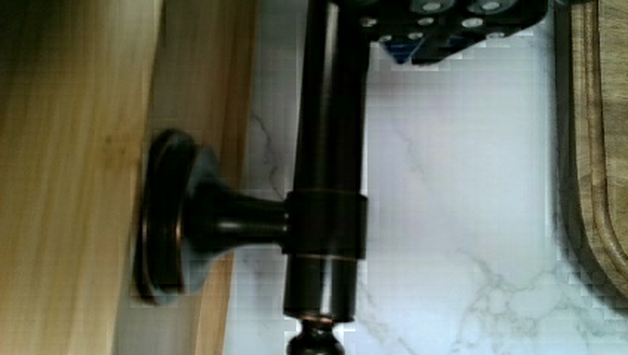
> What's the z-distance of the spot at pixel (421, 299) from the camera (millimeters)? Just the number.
529
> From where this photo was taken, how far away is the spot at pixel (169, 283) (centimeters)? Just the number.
23.0
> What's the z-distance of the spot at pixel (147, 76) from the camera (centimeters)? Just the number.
20.3
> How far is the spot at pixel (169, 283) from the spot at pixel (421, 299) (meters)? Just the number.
0.367
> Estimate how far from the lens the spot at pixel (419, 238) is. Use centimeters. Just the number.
54.4
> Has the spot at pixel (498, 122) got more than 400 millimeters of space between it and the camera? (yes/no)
yes
